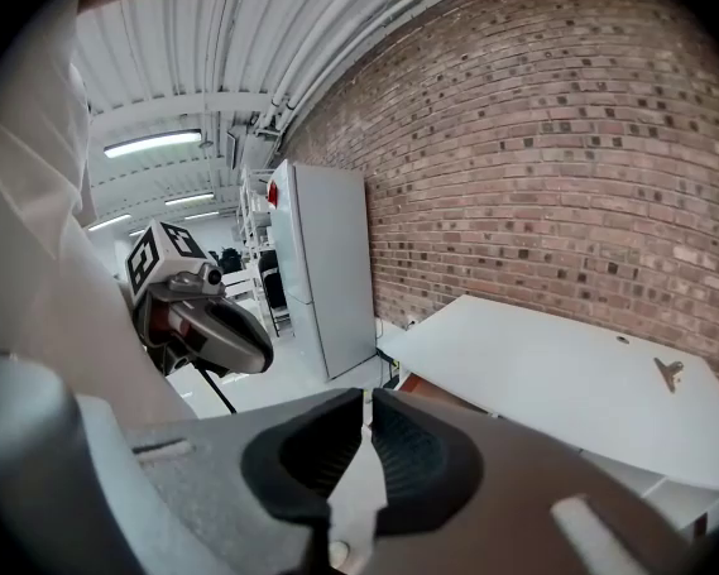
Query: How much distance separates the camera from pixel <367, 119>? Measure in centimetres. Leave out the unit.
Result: 115.9
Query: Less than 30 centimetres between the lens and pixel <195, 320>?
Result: Yes
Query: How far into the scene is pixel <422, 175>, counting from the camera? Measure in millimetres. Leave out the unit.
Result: 966
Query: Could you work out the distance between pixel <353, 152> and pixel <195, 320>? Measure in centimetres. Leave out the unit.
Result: 167.3
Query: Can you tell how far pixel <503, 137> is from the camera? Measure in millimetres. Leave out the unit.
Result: 579
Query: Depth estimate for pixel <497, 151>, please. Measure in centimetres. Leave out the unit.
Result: 62.4
